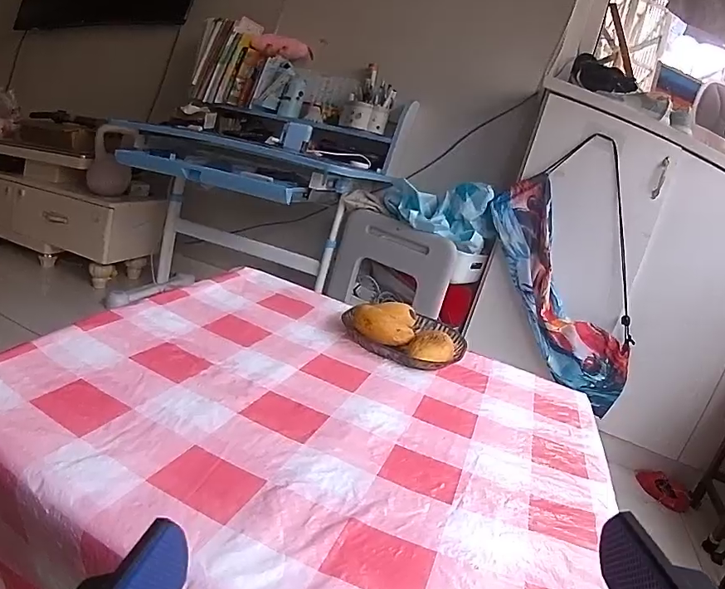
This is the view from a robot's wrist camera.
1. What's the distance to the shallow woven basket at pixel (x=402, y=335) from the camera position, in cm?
58cm
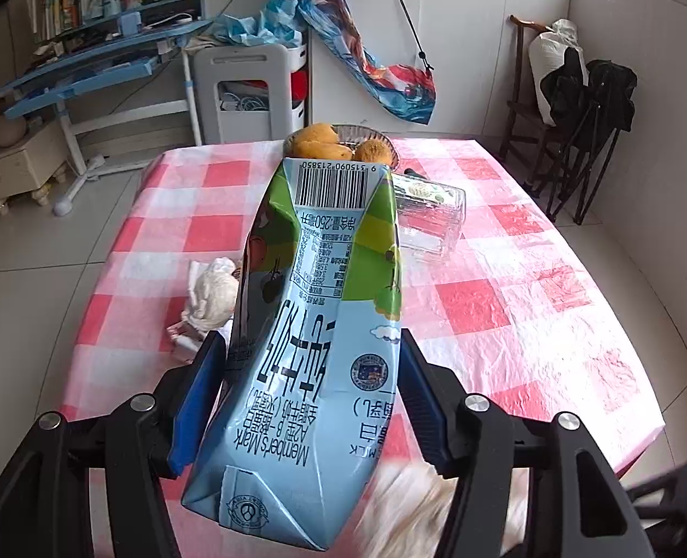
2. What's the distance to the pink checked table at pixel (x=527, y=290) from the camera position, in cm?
29cm
